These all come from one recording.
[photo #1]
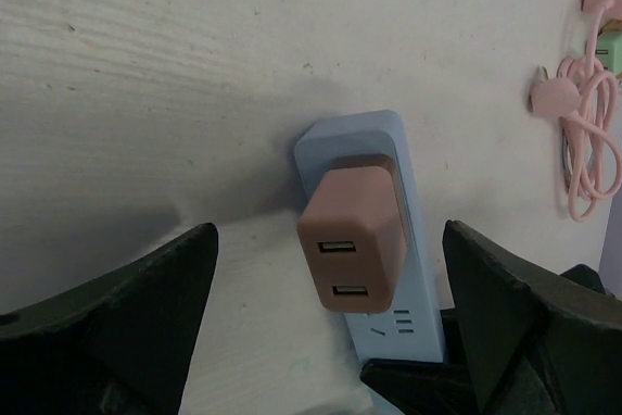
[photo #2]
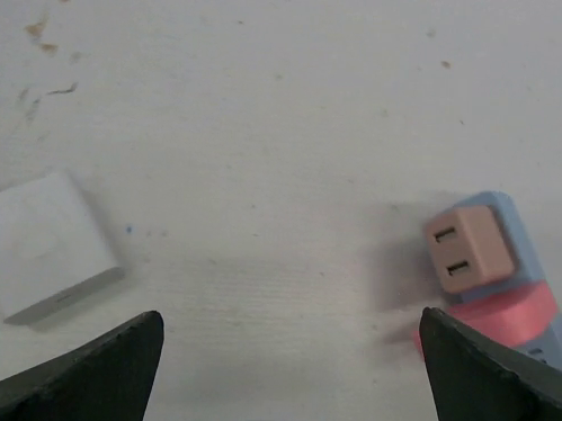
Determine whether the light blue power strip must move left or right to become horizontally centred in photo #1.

left

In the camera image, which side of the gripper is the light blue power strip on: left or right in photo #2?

right

